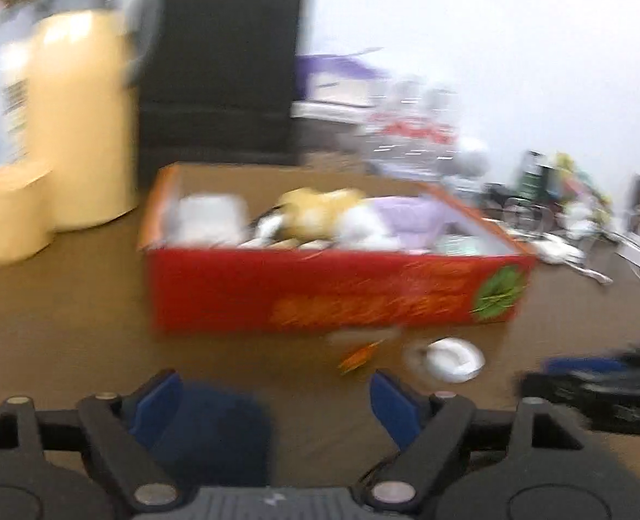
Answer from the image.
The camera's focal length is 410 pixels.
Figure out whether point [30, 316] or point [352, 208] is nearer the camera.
point [30, 316]
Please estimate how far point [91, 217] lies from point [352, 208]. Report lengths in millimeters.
around 289 millimeters
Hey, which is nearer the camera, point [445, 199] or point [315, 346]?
point [315, 346]
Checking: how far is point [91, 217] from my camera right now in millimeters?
around 403 millimeters
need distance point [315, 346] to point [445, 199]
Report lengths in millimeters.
around 276 millimeters
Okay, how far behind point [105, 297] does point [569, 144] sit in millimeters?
around 537 millimeters
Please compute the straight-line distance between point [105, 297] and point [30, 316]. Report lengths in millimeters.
around 66 millimeters
